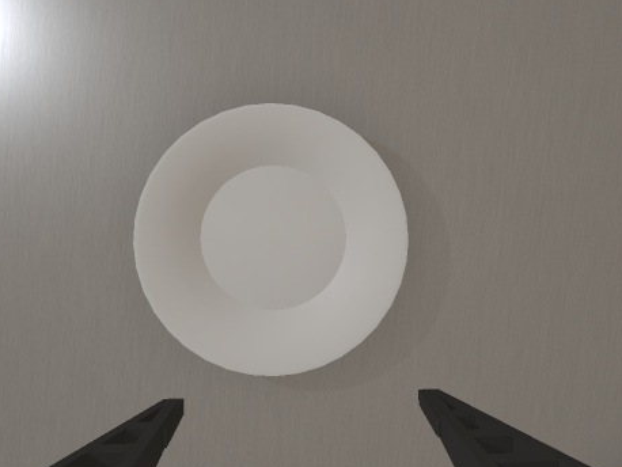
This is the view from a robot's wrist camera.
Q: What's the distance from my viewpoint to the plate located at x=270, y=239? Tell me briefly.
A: 10.3 in.
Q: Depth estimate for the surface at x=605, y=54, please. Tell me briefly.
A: The depth is 10.3 in.
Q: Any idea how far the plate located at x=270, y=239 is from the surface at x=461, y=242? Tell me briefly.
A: That's roughly 4.6 in.
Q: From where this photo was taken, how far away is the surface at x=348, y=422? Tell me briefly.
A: About 11.0 in.
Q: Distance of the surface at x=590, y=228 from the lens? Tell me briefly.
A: About 10.7 in.
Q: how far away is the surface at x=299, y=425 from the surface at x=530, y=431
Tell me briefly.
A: Straight line: 5.7 in.
